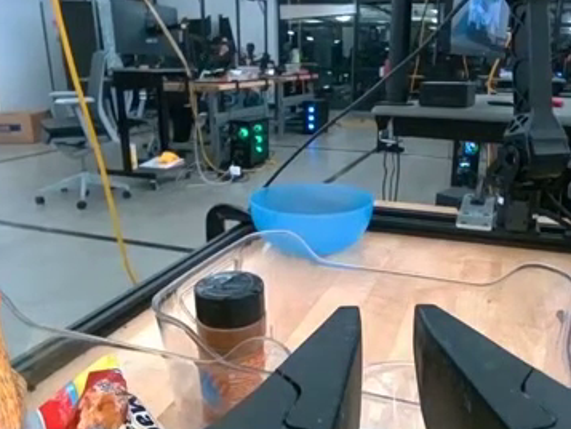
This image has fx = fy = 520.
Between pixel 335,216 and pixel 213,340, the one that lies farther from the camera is pixel 335,216.
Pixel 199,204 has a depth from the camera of 153.0 inches.
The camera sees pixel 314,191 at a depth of 30.5 inches.
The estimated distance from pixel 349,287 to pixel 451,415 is 20.2 inches.
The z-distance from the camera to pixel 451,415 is 3.1 inches.
